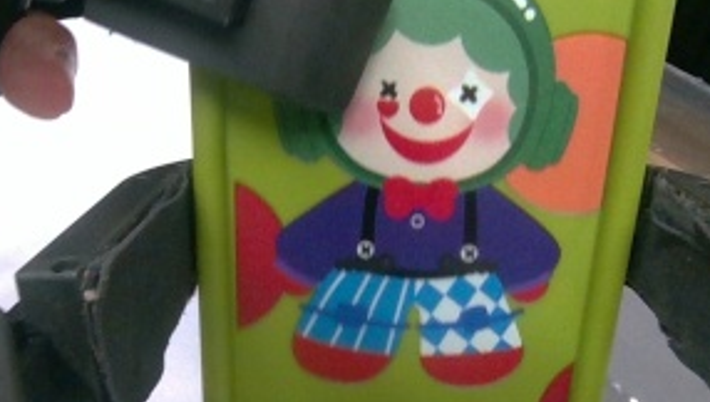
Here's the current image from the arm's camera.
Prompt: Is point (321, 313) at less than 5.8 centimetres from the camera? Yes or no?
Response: no

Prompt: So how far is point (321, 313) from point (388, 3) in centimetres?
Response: roughly 5.0 centimetres

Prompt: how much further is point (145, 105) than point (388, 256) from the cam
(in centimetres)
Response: roughly 27.2 centimetres

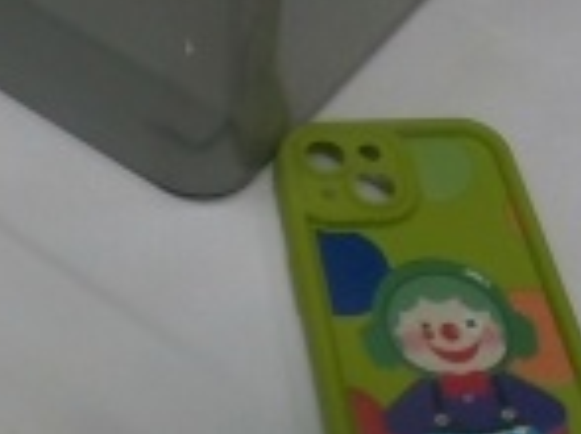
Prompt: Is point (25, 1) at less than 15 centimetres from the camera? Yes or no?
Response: no

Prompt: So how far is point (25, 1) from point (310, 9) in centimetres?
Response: roughly 7.9 centimetres

